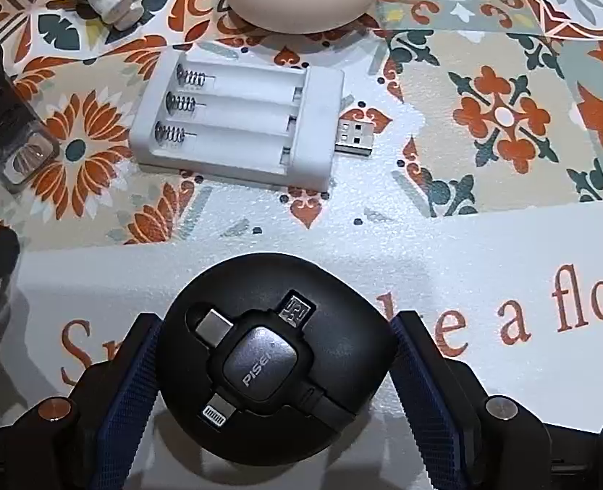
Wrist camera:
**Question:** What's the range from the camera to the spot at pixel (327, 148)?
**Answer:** Around 5.9 inches

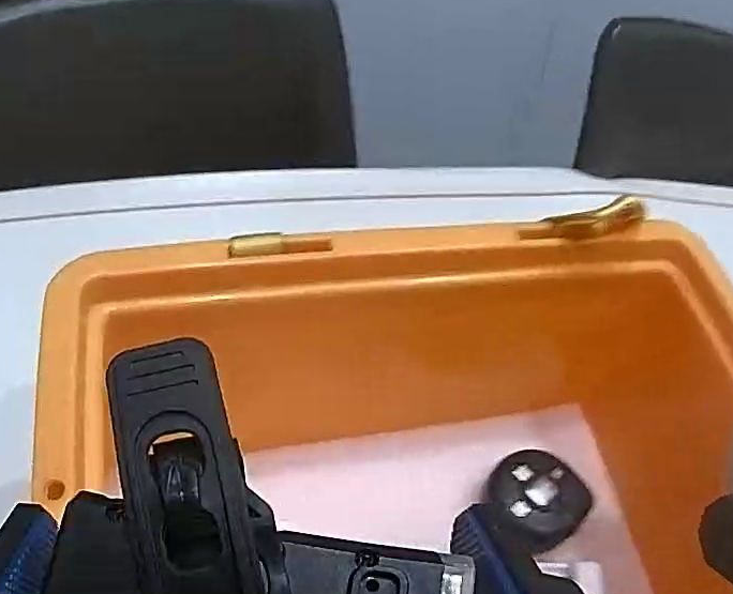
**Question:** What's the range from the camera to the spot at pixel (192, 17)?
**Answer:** Around 19.4 inches

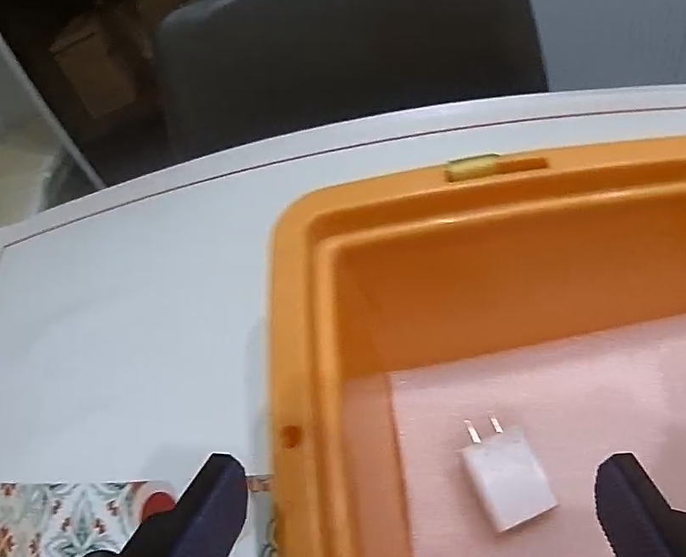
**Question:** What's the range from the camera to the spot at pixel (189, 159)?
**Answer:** Around 20.6 inches

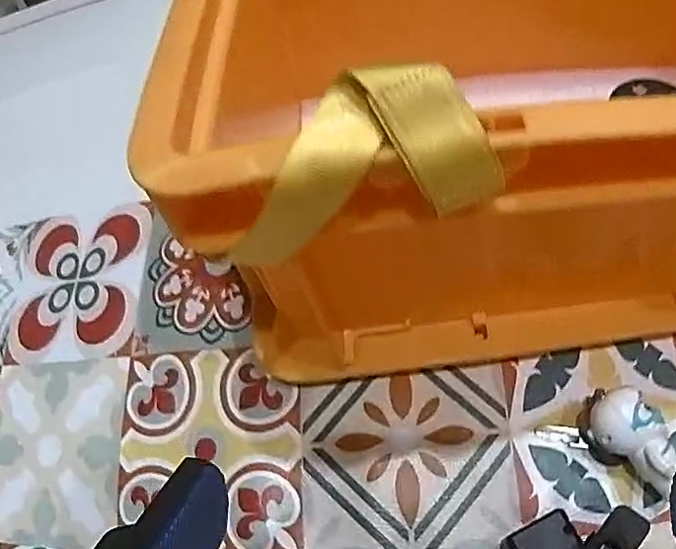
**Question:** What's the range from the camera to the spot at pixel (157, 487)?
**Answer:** Around 10.3 inches

